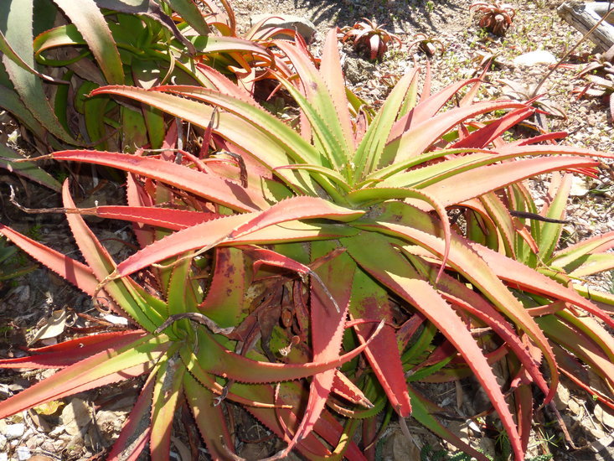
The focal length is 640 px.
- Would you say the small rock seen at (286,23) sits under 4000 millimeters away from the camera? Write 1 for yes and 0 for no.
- 1
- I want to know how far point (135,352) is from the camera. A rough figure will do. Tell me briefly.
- It's about 967 millimeters away.
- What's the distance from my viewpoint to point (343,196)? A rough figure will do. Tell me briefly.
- 986 millimeters, roughly.
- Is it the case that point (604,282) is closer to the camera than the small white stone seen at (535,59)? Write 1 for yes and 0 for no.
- 1
